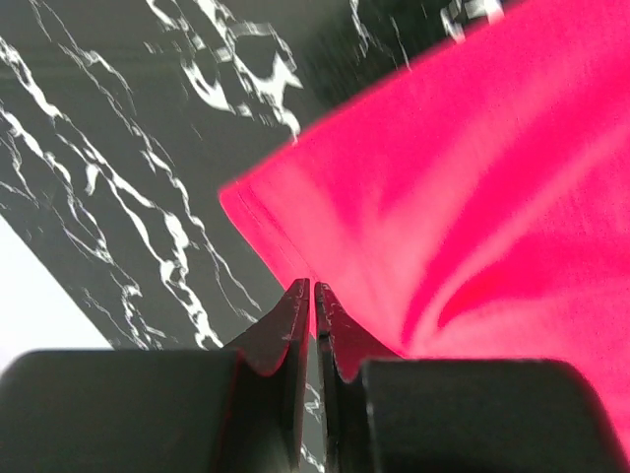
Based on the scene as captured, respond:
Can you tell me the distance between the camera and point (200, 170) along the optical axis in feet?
0.69

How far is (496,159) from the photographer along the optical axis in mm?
152

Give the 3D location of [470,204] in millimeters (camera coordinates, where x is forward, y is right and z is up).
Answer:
(163, 65, 15)

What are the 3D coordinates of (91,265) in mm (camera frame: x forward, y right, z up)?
(277, -164, -18)

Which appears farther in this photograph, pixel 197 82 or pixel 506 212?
pixel 197 82

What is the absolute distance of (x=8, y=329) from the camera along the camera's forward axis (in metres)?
0.31

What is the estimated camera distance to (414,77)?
151mm

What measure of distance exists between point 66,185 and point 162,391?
0.27 meters

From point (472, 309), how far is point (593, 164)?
79 mm

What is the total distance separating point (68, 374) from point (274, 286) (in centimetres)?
19.6

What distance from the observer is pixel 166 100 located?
0.644 feet

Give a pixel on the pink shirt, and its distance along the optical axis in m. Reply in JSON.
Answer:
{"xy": [472, 197], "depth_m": 0.161}

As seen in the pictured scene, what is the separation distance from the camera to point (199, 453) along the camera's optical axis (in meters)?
0.04

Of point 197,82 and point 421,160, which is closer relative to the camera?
point 421,160

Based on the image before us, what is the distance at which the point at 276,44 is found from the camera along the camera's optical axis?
0.547 ft

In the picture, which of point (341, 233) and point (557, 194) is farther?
point (341, 233)

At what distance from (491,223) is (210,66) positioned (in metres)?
0.15

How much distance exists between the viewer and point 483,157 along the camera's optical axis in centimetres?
15.3
